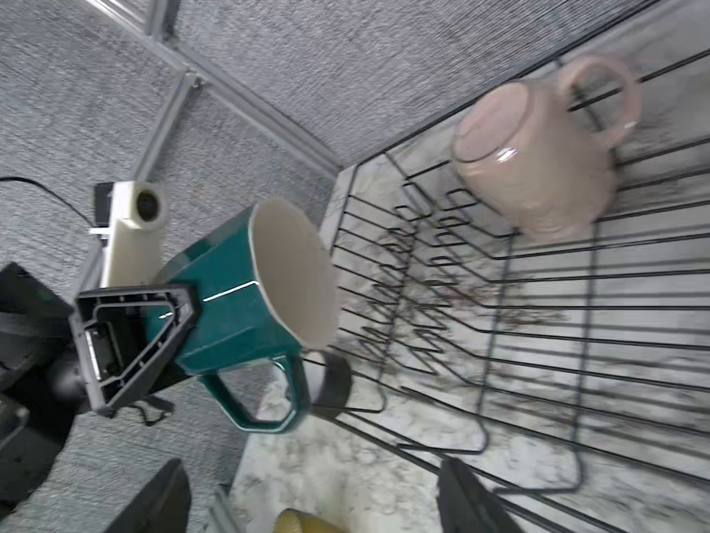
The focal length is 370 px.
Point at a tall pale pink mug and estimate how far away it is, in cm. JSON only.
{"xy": [532, 163], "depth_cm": 28.5}
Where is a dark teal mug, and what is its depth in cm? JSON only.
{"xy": [257, 268], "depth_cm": 18.3}
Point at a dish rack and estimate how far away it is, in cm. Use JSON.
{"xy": [645, 353], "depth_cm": 28.0}
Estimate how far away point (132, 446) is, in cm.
72.4
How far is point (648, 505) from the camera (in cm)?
24.8
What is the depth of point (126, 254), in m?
0.254
